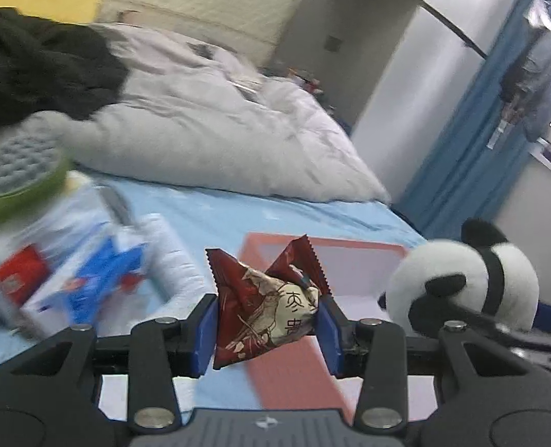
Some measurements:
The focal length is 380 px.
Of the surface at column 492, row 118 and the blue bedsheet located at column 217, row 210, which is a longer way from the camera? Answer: surface at column 492, row 118
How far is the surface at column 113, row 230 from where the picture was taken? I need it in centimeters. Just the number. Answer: 42.8
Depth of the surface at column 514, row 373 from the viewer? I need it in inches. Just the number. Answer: 2.9
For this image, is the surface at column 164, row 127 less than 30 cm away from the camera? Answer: Nope
